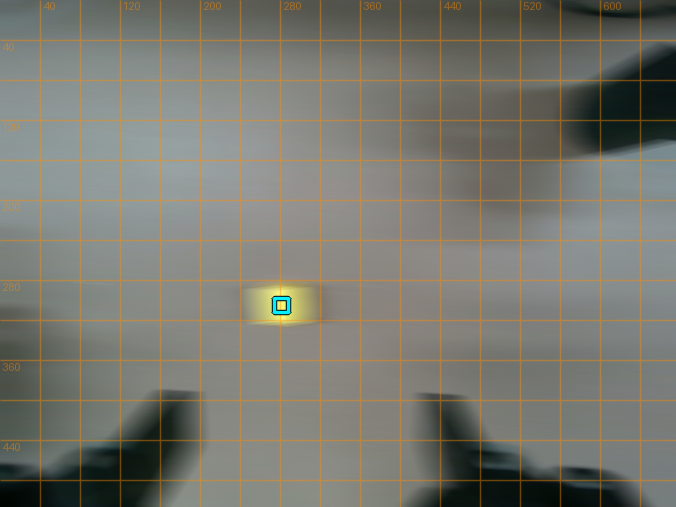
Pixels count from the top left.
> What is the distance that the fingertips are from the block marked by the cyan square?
About 0.378 m.
